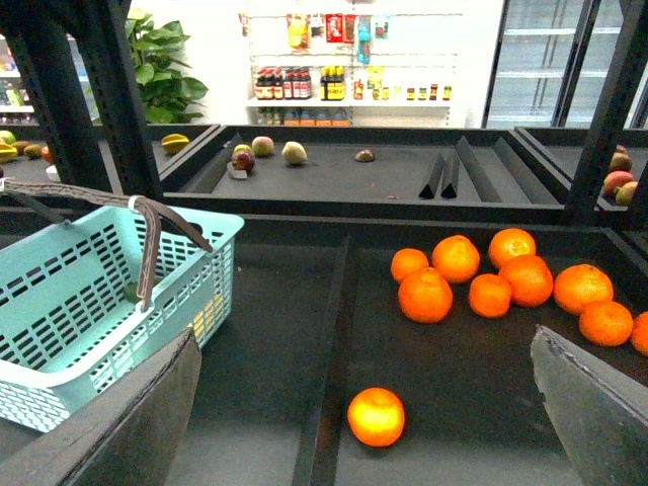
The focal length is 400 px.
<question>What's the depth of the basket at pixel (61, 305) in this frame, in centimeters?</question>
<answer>around 65.4 cm</answer>
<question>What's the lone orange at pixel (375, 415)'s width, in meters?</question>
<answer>around 0.076 m</answer>
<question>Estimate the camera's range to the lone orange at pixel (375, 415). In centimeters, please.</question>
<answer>around 51.0 cm</answer>
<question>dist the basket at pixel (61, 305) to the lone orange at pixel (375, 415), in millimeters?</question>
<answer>around 530 mm</answer>
